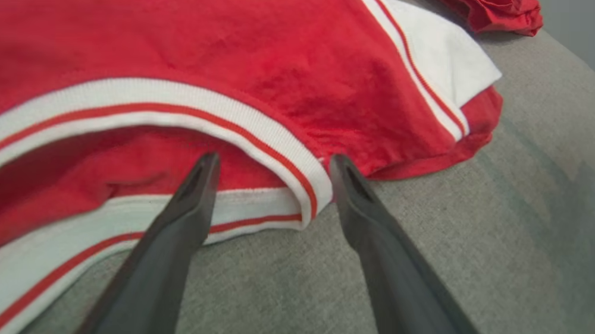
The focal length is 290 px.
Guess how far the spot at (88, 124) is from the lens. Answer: approximately 8.5 centimeters
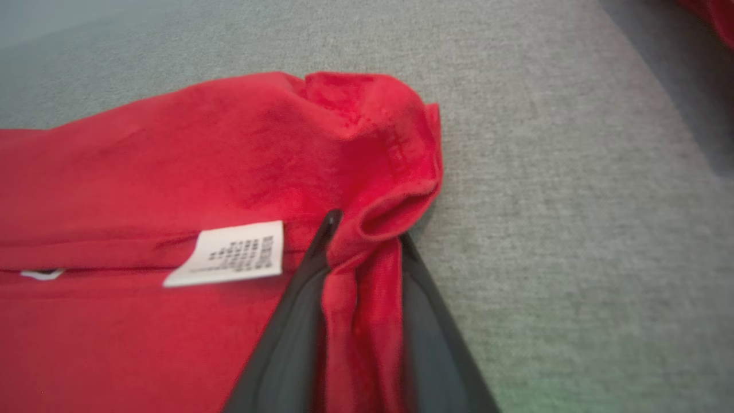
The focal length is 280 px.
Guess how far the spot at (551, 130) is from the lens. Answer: approximately 10.0 centimeters
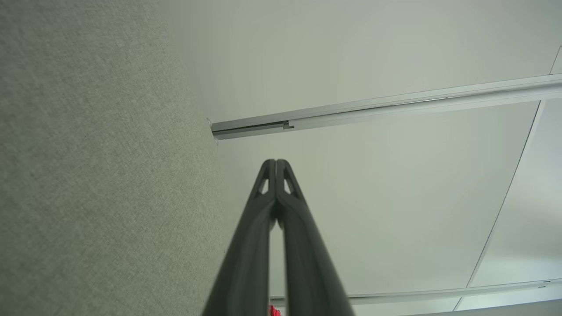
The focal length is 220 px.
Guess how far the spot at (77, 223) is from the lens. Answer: approximately 14.4 centimeters
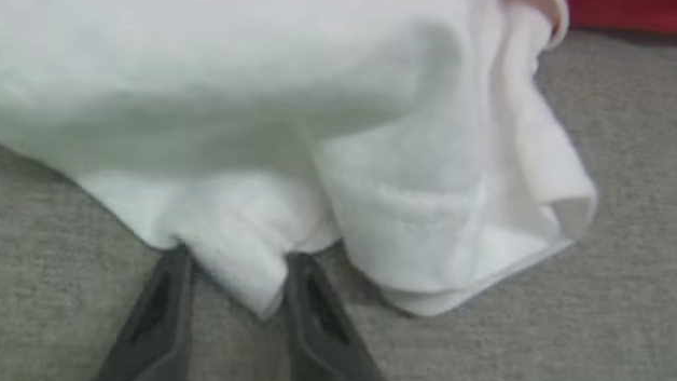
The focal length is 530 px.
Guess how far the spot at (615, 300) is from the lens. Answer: approximately 13.9 centimeters
